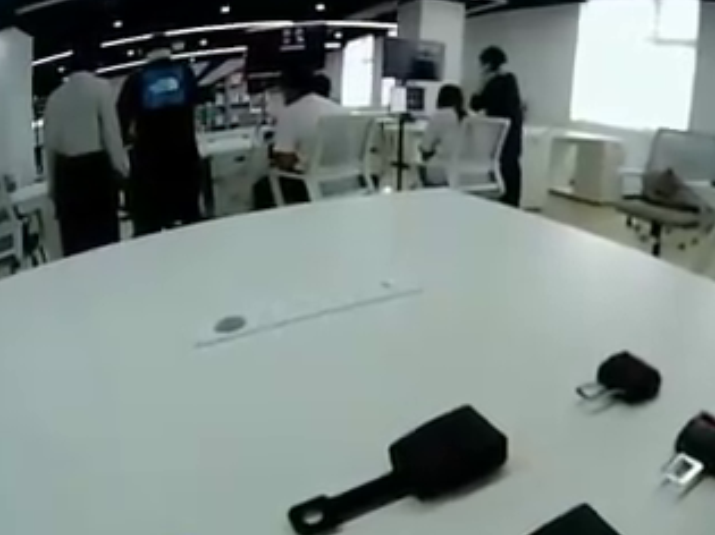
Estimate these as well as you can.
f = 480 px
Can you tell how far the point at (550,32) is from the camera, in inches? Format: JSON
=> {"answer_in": 209.9}
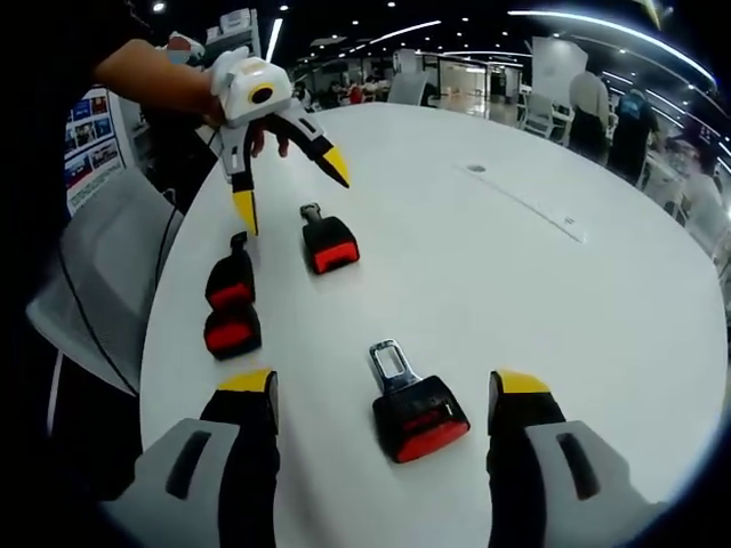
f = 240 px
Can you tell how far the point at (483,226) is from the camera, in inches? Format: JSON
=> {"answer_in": 11.4}
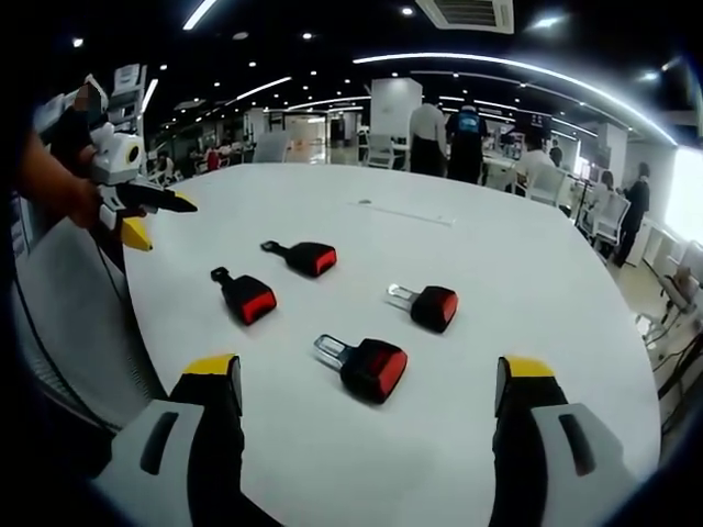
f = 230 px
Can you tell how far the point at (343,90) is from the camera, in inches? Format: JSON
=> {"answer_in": 214.7}
